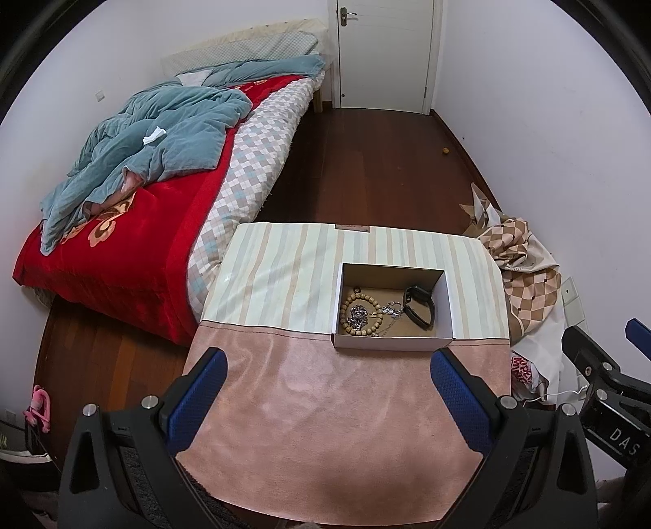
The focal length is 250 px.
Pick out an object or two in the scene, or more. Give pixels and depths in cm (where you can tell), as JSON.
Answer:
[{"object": "white door", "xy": [385, 53]}, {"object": "wooden bead bracelet", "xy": [351, 302]}, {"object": "cloth-covered table", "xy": [326, 407], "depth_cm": 33.5}, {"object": "white cardboard box", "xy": [446, 301], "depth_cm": 35.1}, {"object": "black wristband", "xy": [419, 306], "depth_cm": 41.5}, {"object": "bed", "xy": [122, 228], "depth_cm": 49.2}]

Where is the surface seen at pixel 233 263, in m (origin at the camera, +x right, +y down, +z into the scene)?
(-0.191, -0.026, 0.479)

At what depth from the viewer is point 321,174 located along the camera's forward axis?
52.59 inches

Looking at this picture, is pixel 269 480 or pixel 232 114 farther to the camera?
pixel 232 114

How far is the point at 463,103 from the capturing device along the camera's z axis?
4.064 feet

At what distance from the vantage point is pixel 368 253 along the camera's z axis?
1.578ft

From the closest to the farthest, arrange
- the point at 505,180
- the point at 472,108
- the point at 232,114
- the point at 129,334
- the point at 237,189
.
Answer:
the point at 237,189
the point at 232,114
the point at 129,334
the point at 505,180
the point at 472,108

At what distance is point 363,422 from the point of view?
32.1cm

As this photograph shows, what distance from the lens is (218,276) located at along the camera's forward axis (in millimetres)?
464

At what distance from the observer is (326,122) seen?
1.753 metres

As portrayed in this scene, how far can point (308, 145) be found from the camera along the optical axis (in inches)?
60.14

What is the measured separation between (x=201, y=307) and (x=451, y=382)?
0.487 meters

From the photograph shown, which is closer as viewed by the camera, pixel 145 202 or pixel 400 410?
pixel 400 410

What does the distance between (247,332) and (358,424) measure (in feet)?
0.766

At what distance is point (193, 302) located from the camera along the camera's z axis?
45.7 cm

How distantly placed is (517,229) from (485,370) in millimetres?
601

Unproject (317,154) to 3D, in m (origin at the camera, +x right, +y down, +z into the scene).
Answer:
(-0.070, -0.779, 1.464)
